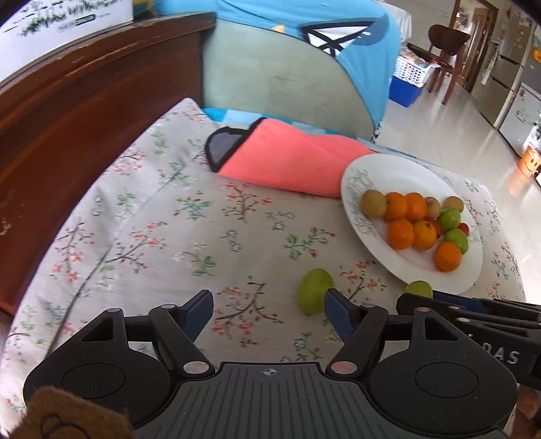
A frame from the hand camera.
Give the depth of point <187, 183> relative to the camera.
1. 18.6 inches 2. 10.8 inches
2
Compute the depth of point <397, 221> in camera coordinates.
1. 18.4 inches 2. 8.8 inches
2
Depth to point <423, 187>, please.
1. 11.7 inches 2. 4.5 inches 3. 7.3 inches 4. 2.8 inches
1
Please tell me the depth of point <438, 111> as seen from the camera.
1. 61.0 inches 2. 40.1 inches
1
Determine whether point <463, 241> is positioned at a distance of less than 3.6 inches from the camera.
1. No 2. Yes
1
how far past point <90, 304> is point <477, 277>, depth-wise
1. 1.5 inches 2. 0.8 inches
1
